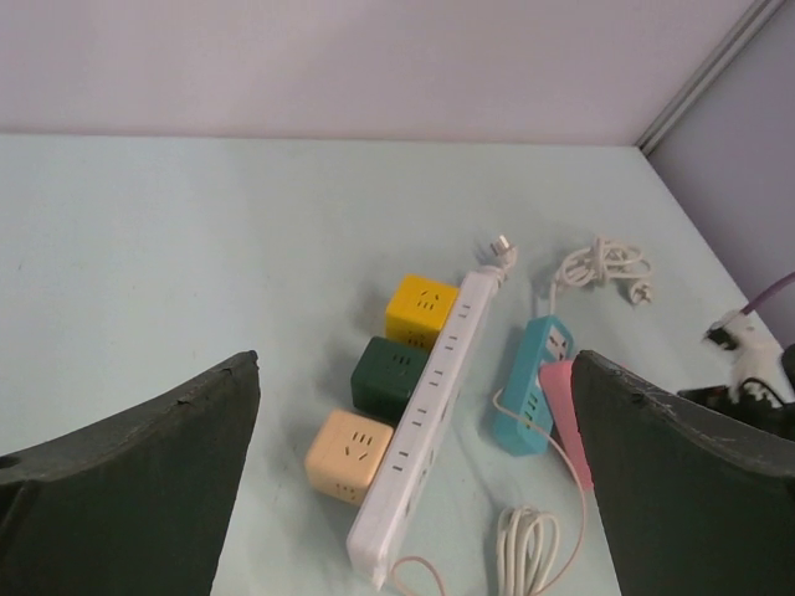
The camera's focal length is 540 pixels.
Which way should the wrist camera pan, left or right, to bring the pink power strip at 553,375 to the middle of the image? right
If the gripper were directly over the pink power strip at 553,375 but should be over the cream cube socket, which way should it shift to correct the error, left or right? left
